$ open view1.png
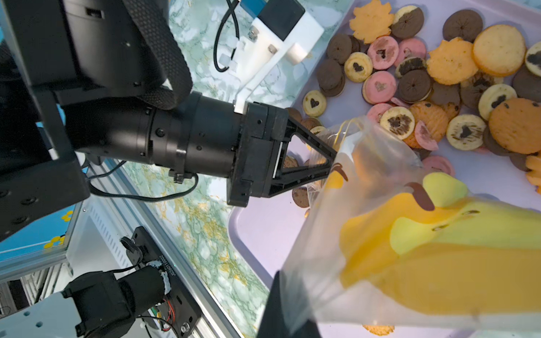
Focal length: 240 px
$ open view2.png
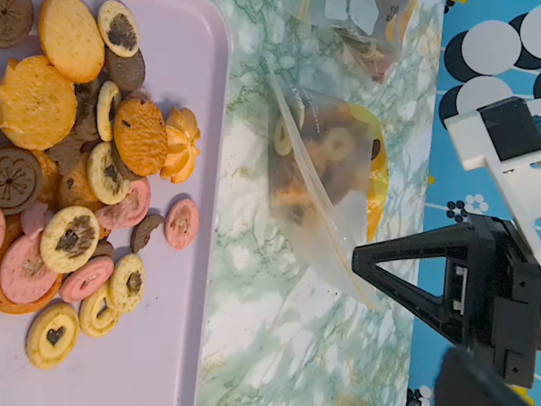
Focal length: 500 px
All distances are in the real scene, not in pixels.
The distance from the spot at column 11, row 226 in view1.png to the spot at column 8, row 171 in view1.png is 3.3 cm.
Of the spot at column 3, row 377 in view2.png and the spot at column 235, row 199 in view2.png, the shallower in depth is the spot at column 3, row 377 in view2.png.
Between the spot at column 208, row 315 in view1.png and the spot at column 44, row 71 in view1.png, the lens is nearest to the spot at column 44, row 71 in view1.png.
